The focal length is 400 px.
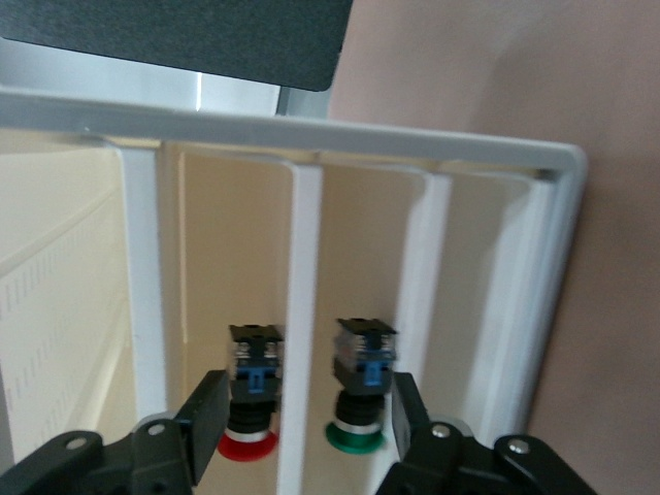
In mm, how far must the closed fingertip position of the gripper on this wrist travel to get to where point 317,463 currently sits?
133

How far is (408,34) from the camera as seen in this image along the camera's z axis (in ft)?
1.352

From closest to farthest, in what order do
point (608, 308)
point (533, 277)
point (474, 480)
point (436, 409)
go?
1. point (474, 480)
2. point (608, 308)
3. point (533, 277)
4. point (436, 409)

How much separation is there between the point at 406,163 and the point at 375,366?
12.0cm

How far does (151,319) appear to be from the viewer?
16.1 centimetres

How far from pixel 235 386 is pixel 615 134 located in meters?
0.252

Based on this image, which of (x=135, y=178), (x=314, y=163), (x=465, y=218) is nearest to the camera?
(x=135, y=178)

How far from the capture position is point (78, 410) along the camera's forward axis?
1.071ft

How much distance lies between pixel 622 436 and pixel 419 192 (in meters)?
0.161

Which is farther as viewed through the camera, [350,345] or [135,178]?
[350,345]

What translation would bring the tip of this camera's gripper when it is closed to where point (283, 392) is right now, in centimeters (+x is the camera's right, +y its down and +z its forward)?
(-1.5, 0.9, 3.8)

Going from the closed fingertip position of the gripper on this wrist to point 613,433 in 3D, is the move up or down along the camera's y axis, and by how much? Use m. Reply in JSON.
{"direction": "down", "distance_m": 0.032}

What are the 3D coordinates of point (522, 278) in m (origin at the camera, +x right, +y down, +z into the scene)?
(0.111, 0.016, 0.233)

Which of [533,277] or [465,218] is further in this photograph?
[465,218]

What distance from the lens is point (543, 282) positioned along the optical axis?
0.230 m

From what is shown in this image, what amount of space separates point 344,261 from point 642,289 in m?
0.159

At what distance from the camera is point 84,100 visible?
0.133 metres

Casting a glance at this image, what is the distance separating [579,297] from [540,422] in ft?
0.275

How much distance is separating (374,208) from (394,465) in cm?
16.3

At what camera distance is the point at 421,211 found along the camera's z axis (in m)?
0.204

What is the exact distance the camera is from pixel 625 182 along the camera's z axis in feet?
0.666

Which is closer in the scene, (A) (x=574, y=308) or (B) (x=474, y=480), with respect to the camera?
(B) (x=474, y=480)

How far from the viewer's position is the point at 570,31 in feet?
0.771

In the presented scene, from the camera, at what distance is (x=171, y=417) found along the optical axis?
14.2 cm

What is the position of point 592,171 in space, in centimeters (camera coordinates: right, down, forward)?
(14.4, -4.5, 22.0)

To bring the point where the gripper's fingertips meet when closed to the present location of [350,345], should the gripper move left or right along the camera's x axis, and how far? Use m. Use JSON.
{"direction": "right", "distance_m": 0.020}

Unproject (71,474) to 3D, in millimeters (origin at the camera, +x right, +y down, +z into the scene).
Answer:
(-63, 54, 96)
